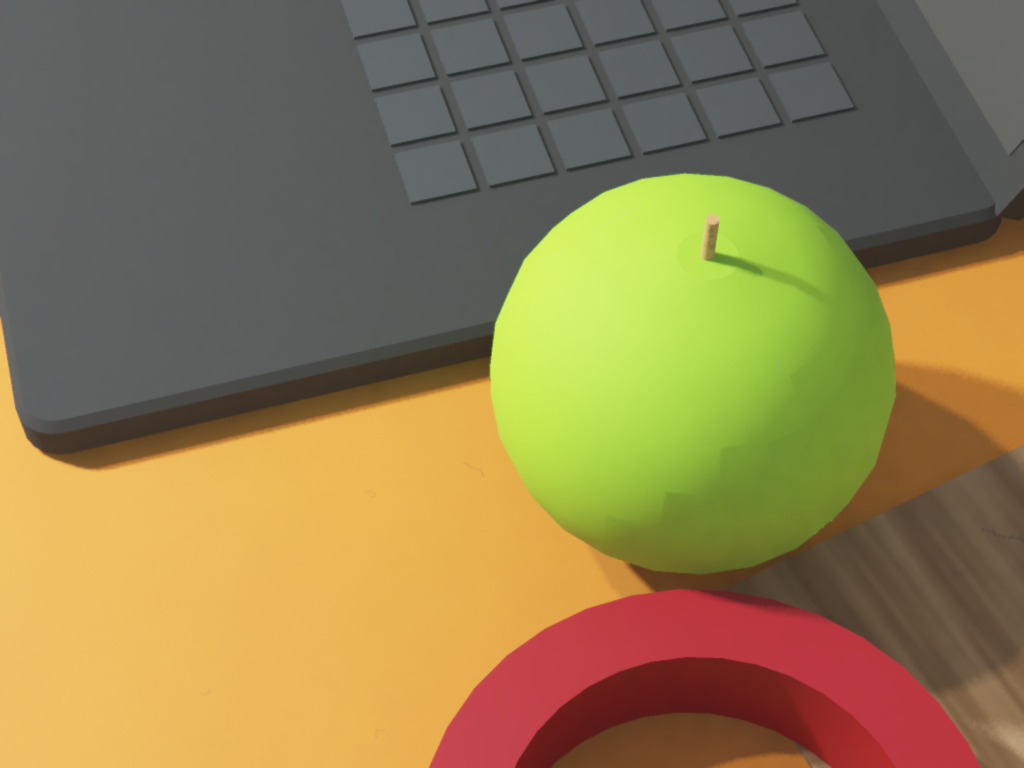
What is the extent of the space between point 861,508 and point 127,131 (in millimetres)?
195

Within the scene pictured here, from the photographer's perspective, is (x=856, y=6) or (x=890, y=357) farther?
(x=856, y=6)

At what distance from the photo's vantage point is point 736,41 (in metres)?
0.457

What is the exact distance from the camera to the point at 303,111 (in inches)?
17.48

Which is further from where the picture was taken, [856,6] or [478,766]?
[856,6]

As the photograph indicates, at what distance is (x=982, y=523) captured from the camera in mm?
389

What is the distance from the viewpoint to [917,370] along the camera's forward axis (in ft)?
1.359

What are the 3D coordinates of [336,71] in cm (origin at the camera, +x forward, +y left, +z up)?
(45.2, 4.3, 7.7)

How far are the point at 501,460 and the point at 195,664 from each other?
3.12 inches

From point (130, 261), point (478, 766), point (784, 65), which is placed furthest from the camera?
point (784, 65)

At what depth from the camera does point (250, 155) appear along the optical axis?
0.436m

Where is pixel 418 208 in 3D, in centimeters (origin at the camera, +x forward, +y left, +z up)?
(42.6, 2.2, 4.1)

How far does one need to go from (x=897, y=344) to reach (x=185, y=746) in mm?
182

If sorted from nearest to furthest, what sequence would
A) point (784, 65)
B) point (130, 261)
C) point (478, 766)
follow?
point (478, 766), point (130, 261), point (784, 65)

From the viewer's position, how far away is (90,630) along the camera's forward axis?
37.5cm

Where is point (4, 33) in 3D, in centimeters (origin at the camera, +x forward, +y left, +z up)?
(45.9, 12.7, 8.8)

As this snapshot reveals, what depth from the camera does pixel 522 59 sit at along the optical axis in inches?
17.86

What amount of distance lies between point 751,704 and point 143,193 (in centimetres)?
18.5

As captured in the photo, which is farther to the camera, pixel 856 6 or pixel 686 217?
pixel 856 6

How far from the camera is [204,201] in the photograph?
427 mm

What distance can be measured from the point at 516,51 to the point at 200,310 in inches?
4.26

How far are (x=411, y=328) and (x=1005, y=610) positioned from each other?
14.0 cm

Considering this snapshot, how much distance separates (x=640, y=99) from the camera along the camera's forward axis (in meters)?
0.447
